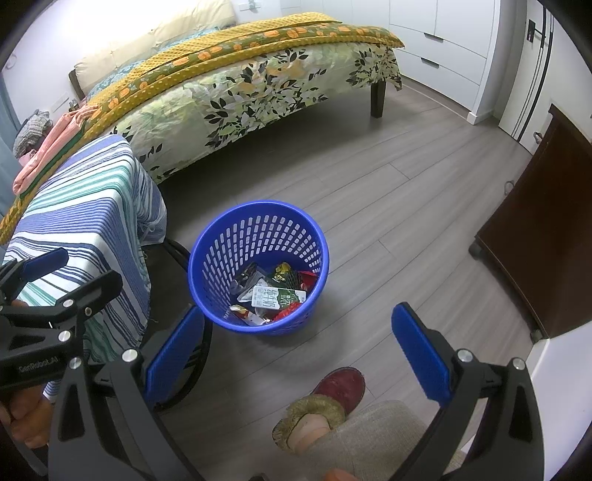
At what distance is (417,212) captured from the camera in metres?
0.699

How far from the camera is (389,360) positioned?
494mm

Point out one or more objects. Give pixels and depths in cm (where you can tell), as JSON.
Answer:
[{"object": "blue perforated waste basket", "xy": [259, 229], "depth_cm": 50.9}, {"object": "dark wooden cabinet", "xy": [548, 241]}, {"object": "white-and-green carton", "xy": [278, 298], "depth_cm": 49.4}, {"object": "blue-green striped cloth", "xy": [85, 207]}]

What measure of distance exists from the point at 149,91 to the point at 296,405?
0.860 metres

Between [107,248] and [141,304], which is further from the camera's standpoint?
[141,304]

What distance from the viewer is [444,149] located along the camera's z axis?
34.12 inches

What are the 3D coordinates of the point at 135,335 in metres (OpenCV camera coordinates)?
(-0.259, 0.147, 0.279)

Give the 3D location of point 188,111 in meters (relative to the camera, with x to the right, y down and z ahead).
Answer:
(-0.305, -0.379, 0.515)

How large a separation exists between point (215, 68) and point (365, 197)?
0.649 m

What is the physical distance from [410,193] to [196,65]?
2.710 feet

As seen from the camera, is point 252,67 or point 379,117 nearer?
point 252,67

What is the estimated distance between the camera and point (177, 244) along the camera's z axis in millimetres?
681

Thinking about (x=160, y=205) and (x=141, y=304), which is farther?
(x=160, y=205)

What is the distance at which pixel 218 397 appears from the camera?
0.488 metres

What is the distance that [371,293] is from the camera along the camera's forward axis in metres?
0.589

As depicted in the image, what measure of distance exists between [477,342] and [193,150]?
1043 mm

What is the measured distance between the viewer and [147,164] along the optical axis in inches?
21.33

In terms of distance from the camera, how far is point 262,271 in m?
0.593
